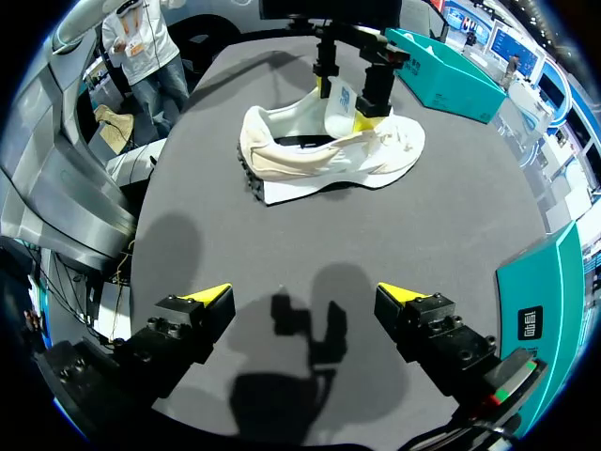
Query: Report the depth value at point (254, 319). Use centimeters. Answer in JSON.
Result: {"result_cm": 21}
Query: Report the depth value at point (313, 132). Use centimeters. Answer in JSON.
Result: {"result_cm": 28}
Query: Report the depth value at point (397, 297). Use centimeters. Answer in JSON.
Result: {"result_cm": 8}
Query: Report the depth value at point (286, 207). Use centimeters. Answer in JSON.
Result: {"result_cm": 27}
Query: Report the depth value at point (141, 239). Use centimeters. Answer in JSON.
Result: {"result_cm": 25}
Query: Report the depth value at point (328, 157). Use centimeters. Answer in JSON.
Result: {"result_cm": 21}
